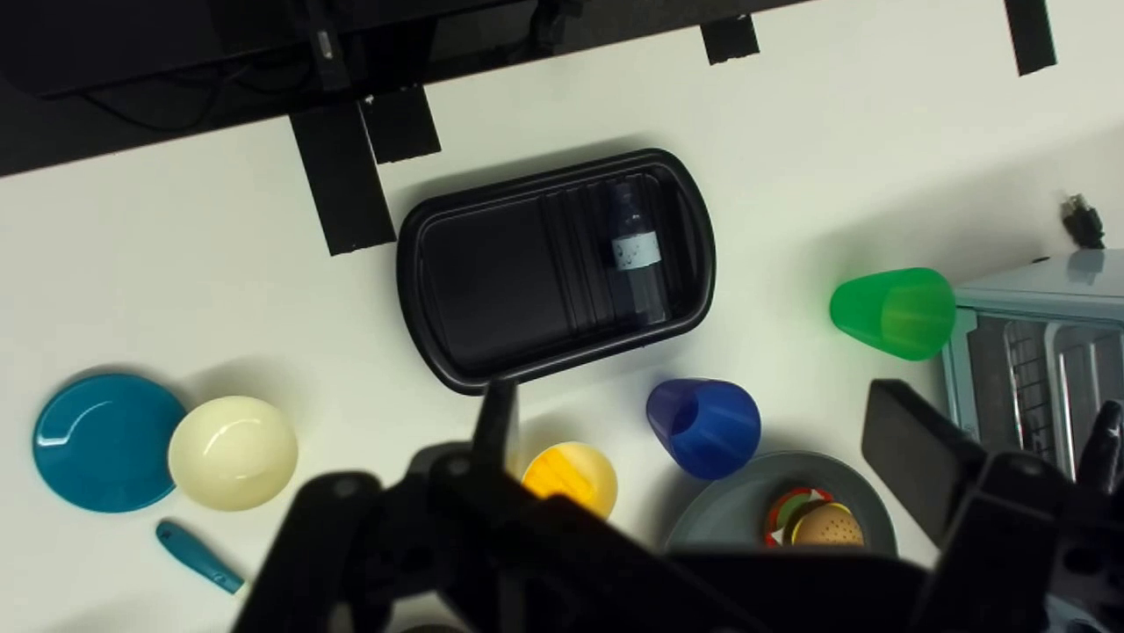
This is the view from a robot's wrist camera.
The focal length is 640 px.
Real-world size, the blue cup located at (714,431) vs the black tray located at (492,281): the larger one is the black tray.
The horizontal direction the black tray located at (492,281) must move in the image to reach the teal plate located at (105,444) is left.
To sit at the horizontal centre of the frame, the cream bowl located at (234,453) should move right.
